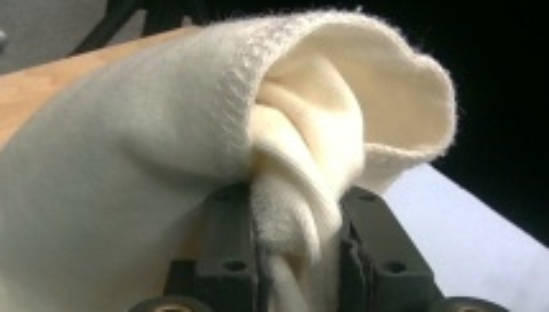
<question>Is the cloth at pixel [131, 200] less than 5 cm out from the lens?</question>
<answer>no</answer>
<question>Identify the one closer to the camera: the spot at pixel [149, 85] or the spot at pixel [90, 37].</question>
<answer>the spot at pixel [149, 85]</answer>
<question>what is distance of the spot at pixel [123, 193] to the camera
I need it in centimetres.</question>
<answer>10.5 cm</answer>
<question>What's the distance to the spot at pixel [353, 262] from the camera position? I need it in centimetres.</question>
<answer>8.2 cm</answer>
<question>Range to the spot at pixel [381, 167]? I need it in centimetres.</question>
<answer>12.2 cm</answer>
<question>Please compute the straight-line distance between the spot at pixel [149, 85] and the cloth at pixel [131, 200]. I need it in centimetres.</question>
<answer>2.2 cm</answer>
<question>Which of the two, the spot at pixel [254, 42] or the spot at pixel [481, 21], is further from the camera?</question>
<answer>the spot at pixel [481, 21]</answer>
